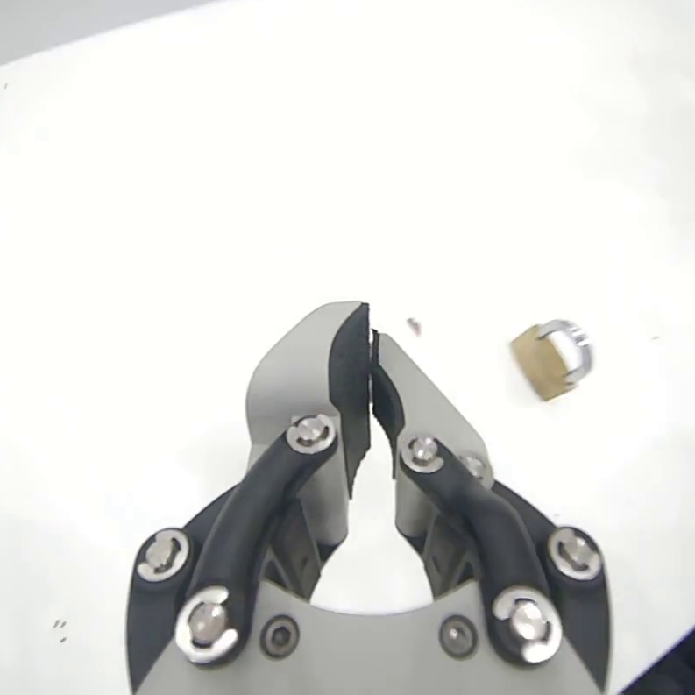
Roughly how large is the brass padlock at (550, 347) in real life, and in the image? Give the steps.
Physical size ≈ 4.1 cm
Edges: (537, 325), (575, 386)
Size in the image = √((575 − 537)² + (386 − 325)²) = 72 px
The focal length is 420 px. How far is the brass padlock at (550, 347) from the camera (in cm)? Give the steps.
Distance = focal length × physical size ÷ size in the image = 420 × 4.1 ÷ 72 = 23.9 cm
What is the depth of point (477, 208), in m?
0.318
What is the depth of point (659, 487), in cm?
26.6
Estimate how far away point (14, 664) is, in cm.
19.8
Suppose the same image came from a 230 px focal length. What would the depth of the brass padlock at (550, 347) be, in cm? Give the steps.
Distance = focal length × physical size ÷ size in the image = 230 × 4.1 ÷ 72 = 13.1 cm
